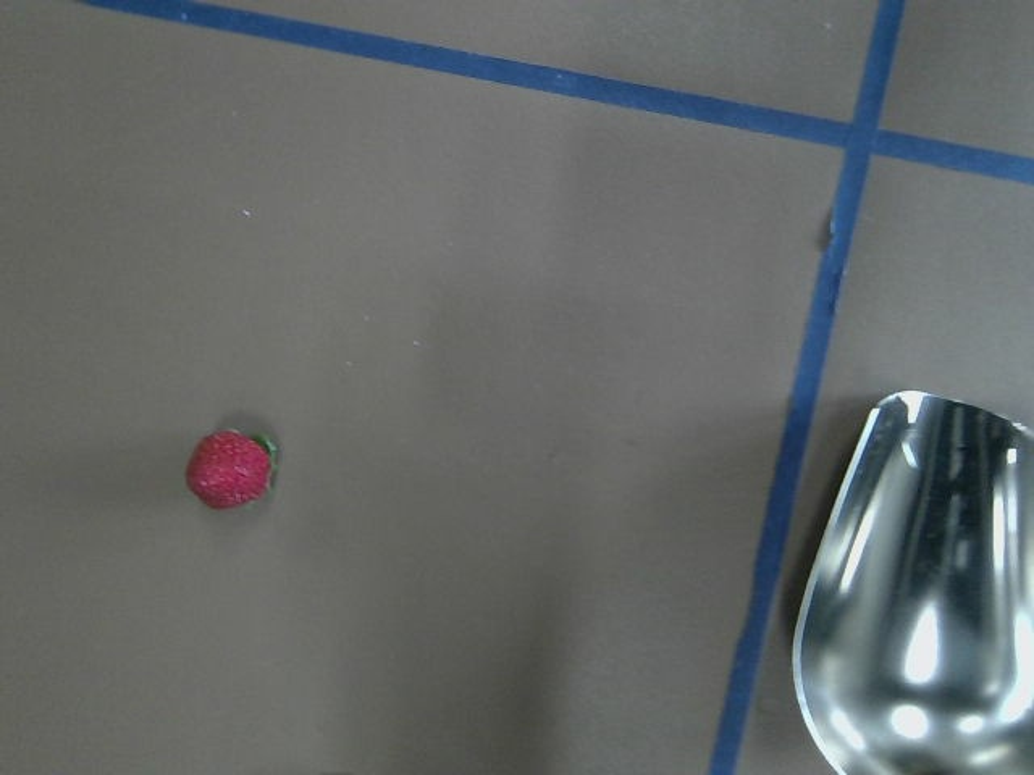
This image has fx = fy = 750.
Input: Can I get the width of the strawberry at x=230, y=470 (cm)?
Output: About 3.3 centimeters
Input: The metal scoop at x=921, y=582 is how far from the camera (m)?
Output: About 0.277 meters
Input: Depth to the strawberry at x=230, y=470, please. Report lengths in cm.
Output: About 29.4 centimeters
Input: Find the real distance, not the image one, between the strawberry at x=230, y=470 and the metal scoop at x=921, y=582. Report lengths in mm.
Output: About 267 millimeters
